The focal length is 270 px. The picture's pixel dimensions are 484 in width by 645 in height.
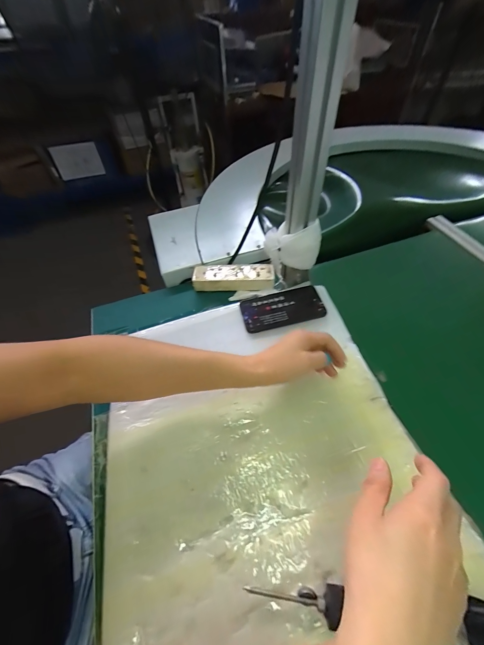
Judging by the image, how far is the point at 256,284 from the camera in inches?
21.68

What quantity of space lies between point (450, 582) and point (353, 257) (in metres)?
0.605

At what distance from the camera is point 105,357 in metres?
0.311

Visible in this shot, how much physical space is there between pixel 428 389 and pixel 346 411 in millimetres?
477

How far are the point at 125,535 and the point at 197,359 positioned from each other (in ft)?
0.735

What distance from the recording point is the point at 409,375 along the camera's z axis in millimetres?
749

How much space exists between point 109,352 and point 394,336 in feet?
2.428

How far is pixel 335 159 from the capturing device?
96.5 centimetres

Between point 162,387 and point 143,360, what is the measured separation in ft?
0.159

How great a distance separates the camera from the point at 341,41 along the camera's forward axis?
0.915ft

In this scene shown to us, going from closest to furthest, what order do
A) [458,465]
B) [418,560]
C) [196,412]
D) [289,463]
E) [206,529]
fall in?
[418,560]
[206,529]
[289,463]
[196,412]
[458,465]

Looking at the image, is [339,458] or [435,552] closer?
[435,552]

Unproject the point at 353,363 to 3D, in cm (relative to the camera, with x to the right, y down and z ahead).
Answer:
(18.3, 6.8, 43.5)

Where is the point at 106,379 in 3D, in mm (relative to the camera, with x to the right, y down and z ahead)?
(-160, 67, 315)

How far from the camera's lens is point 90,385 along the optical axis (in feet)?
1.016

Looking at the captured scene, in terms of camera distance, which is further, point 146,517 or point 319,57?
point 146,517

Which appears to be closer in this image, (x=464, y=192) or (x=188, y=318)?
(x=188, y=318)

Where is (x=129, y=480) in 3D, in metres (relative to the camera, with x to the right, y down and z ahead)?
(-0.151, 0.213, 0.358)

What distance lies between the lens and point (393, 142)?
3.223ft

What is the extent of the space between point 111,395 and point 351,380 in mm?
348

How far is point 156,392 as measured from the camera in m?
0.353

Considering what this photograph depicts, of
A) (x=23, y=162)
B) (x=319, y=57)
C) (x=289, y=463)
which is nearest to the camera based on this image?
(x=319, y=57)

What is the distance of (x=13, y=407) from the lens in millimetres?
274
